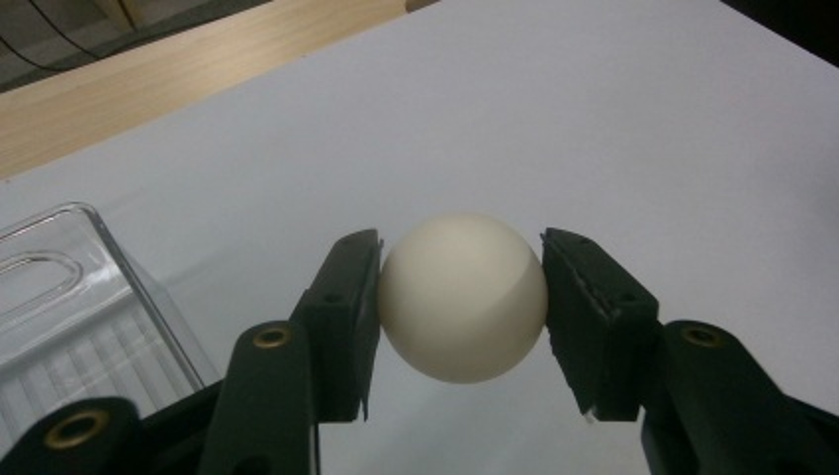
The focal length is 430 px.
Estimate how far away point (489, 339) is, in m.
0.08
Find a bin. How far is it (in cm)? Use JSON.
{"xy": [74, 315], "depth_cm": 21.4}
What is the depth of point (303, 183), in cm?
27.3
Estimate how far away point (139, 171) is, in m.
0.26
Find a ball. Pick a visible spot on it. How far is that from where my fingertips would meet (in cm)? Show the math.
Where the fingertips would meet: pixel (456, 266), depth ≈ 11.4 cm
Ball: pixel (464, 297), depth ≈ 8.1 cm
Forward = object depth − fingertip depth = 8.1 − 11.4 = -3.3 cm
Right of the fingertips ≈ -0.1 cm
Down from the fingertips ≈ 0.4 cm
Distance = √(forward² + right² + down²) = √((-3.3)² + (-0.1)² + 0.4²) = 3.3 cm
